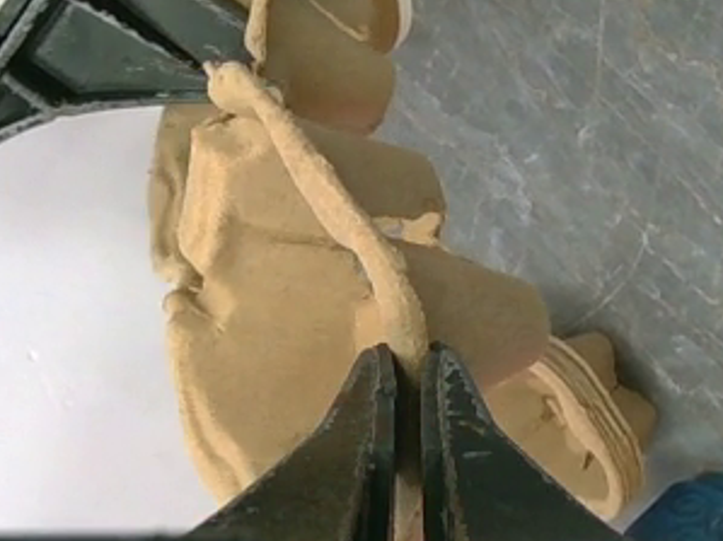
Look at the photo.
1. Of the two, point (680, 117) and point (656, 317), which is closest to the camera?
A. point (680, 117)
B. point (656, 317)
A
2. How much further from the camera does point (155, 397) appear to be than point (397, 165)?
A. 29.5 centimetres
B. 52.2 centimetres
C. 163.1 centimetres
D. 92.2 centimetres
B
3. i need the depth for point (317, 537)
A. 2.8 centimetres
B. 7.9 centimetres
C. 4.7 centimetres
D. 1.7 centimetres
B
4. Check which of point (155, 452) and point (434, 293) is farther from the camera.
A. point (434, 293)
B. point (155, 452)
B
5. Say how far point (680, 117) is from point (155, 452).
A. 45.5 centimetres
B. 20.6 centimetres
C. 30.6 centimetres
A
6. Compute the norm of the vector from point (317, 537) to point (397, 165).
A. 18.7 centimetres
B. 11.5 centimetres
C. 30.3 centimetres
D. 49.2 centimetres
B
